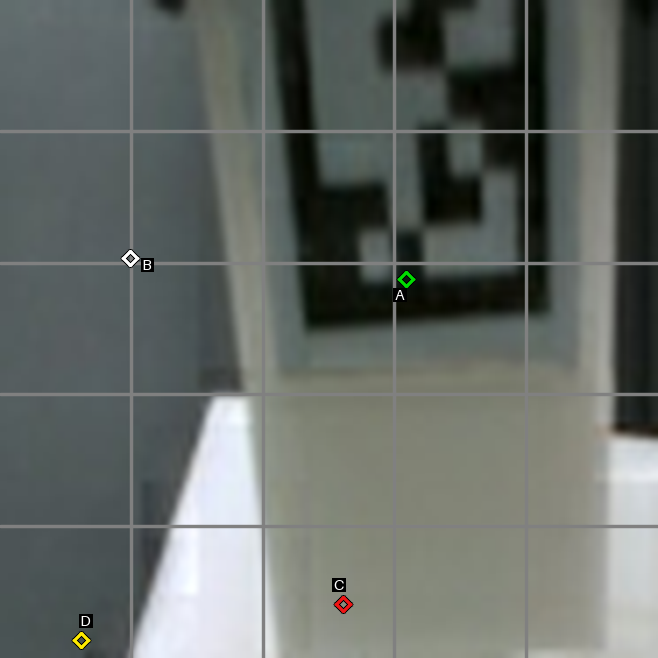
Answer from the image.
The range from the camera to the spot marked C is 0.092 m.
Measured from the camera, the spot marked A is 0.083 m away.
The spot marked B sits 0.240 m from the camera.
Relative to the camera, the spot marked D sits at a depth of 0.189 m.
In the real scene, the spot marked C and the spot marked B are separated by 0.156 m, point to point.
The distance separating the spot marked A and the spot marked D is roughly 0.120 m.
